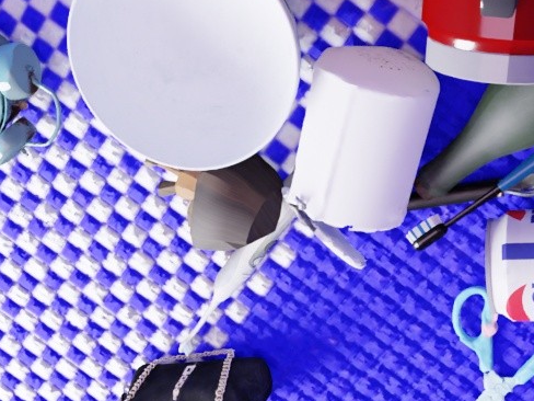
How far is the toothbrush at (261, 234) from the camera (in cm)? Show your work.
Edge pixels: (290, 204), (178, 350)
True size across the line of sight ≈ 13.0 cm
Apparent size = √((290 − 178)² + (350 − 204)²) = 184 px
Focal length ≈ 1000 px
Depth = focal length × true size / apparent size = 1000 × 13.0 / 184 = 70.7 cm
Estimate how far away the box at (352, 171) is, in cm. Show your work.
Edge pixels: (392, 47), (335, 255)
True size across the line of sight ≈ 13.3 cm
Apparent size = √((392 − 335)² + (255 − 47)²) = 216 px
Depth = focal length × true size / apparent size = 1000 × 13.3 / 216 = 61.6 cm
